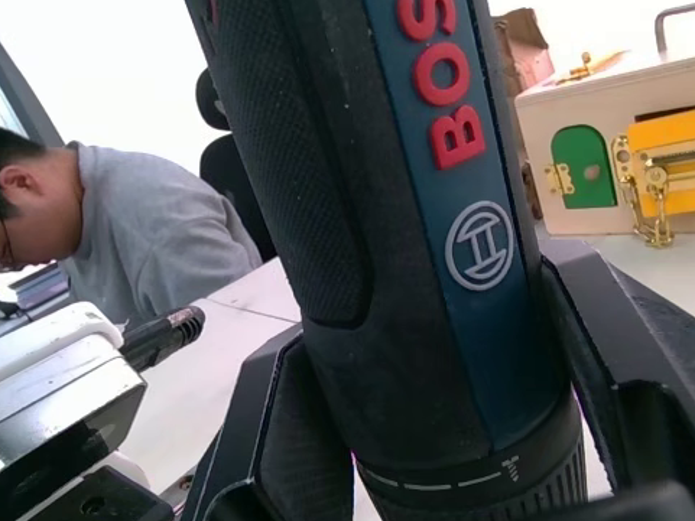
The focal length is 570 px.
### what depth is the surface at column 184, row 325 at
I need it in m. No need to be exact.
It's 0.18 meters away.

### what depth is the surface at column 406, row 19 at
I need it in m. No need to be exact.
It's 0.06 meters away.

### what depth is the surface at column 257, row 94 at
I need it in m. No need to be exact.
It's 0.06 meters away.

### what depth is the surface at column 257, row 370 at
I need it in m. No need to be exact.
It's 0.08 meters away.

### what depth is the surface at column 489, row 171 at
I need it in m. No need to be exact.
It's 0.07 meters away.

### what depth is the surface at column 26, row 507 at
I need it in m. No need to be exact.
It's 0.13 meters away.

